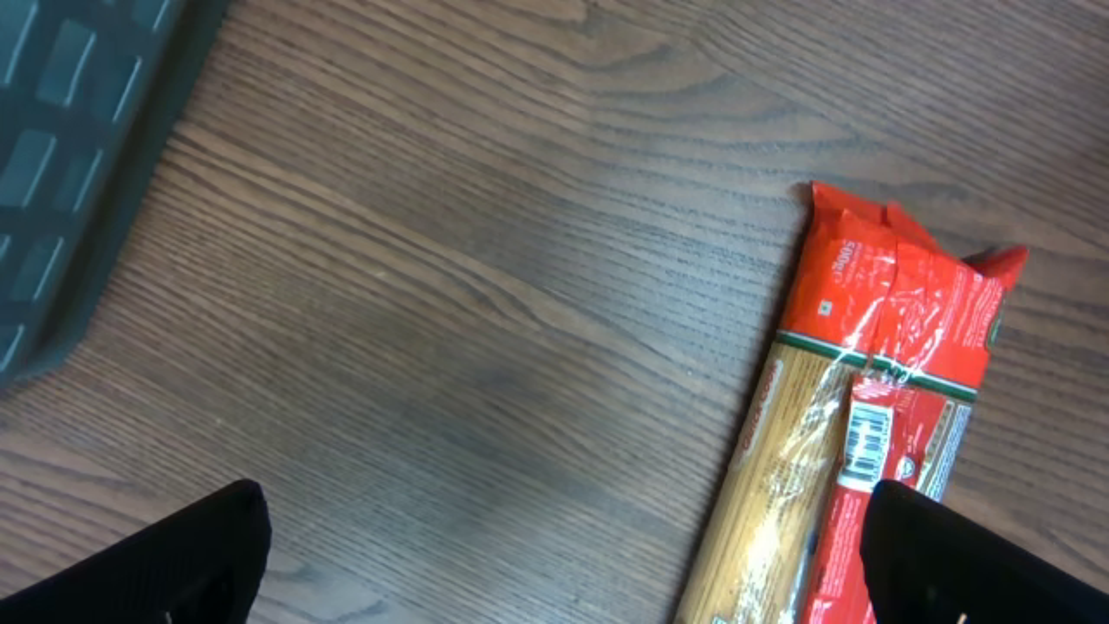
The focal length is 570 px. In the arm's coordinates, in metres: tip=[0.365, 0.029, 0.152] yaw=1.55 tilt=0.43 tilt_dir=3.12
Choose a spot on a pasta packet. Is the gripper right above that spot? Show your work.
Pasta packet: pixel (891, 314)
Where the gripper would land: (555, 381)
Error right in the image ≈ 0.129 m
Error up in the image ≈ 0.032 m
Image right, in the arm's axes = (cos(yaw), sin(yaw)) = (cos(1.55), sin(1.55)) = (0.021, 1.000)
Image up, in the arm's axes = (-sin(yaw), cos(yaw)) = (-1.000, 0.021)
Move = error right × image right + error up × image up = 0.129 × (0.021, 1.000) + 0.032 × (-1.000, 0.021) = (-0.029, 0.130) m
Target = tip + move = (0.365, 0.029) + (-0.029, 0.130) = (0.336, 0.159) m
Length of the move = √((-0.029)² + 0.130²) = 0.133 m
Lined up (within 0.02 m)? 0.133 ≥ 0.02, so no
